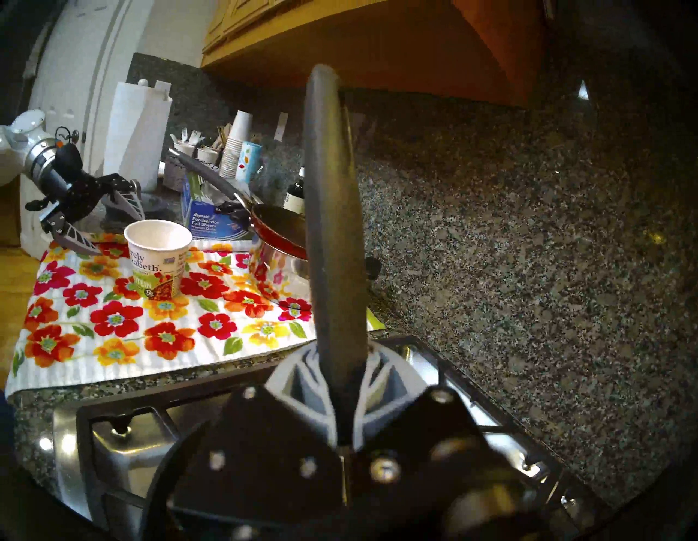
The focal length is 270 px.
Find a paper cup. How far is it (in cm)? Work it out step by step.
Pixel: (163, 265)
Opposite edges: (131, 260), (185, 260)
Apparent size = 185 - 131 = 54 px
Real size ≈ 7.1 cm
Depth = focal length · real size / apparent size = 270 · 7.1 / 54 = 35.5 cm
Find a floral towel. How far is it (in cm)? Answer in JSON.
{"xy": [90, 329], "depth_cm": 26.7}
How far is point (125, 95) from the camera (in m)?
0.55
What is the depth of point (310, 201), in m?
0.09
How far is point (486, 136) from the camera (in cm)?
43.8
